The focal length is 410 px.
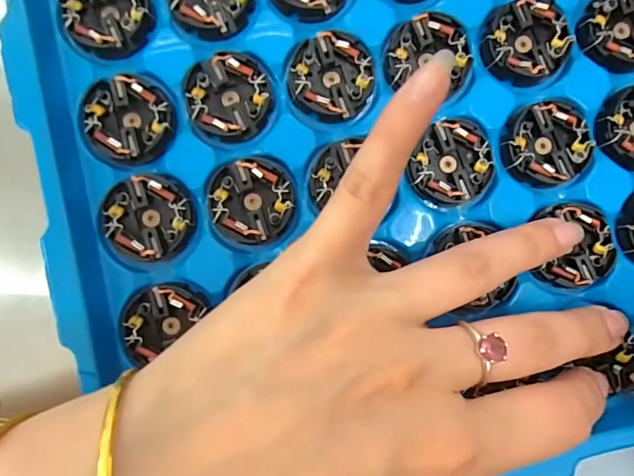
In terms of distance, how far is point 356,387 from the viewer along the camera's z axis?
0.103 m

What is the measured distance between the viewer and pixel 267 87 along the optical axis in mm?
153

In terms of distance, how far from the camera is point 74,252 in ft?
0.450

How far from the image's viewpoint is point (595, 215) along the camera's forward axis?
15.3 centimetres

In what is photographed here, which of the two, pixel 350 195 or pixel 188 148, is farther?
pixel 188 148

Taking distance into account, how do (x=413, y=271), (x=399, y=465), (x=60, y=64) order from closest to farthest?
(x=399, y=465)
(x=413, y=271)
(x=60, y=64)

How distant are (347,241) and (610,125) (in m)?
0.118

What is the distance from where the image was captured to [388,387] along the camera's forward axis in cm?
10.4

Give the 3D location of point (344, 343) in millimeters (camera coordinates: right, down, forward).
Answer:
(7, 28, 108)

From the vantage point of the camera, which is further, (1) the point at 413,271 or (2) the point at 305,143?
(2) the point at 305,143

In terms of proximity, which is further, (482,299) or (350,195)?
(482,299)

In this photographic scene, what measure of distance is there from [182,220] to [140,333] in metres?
0.044

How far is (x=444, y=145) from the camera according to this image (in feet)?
0.498

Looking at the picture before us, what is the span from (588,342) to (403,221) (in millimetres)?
73

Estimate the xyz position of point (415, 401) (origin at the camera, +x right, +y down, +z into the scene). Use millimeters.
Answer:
(25, 41, 103)

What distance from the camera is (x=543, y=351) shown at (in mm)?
120

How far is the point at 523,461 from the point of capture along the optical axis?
0.106 meters

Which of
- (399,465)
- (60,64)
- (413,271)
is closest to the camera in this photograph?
(399,465)

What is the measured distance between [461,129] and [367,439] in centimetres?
11.2

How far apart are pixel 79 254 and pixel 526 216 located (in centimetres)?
16.3

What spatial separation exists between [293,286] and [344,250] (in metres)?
0.018

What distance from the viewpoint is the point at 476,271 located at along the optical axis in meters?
0.122

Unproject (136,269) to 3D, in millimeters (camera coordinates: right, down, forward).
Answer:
(-67, 12, 151)
